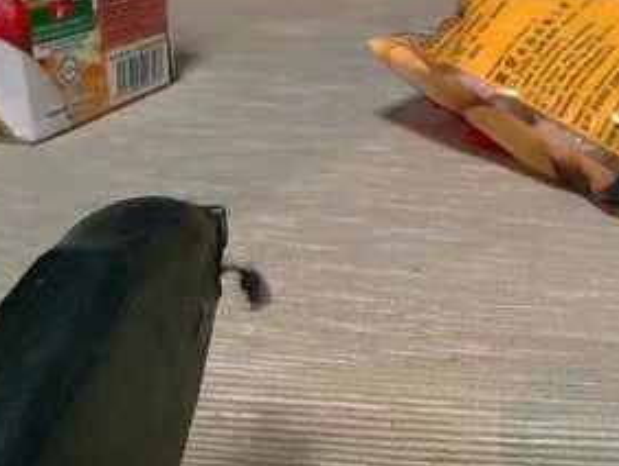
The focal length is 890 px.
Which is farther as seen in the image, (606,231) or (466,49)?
(466,49)

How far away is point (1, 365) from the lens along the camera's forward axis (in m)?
0.070

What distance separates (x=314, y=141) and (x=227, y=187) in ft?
0.120

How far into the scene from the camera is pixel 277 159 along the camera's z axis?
0.248m

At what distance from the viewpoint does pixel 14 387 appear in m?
0.067

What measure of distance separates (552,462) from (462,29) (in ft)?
0.441

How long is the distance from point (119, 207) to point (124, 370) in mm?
24

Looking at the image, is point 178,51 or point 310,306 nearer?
point 310,306

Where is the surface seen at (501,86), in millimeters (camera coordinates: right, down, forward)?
(49, -37, 223)

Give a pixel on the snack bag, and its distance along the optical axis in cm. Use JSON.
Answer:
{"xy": [574, 58], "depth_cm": 21.8}

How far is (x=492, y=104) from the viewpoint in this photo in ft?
0.738

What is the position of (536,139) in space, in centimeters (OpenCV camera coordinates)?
(5.7, -2.3, 21.9)

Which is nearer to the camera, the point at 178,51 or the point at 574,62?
the point at 574,62

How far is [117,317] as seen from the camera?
75mm

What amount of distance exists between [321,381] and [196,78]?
191mm

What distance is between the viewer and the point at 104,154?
0.259 metres

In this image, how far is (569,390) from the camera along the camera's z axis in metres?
0.144

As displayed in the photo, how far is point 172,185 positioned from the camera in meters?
0.236
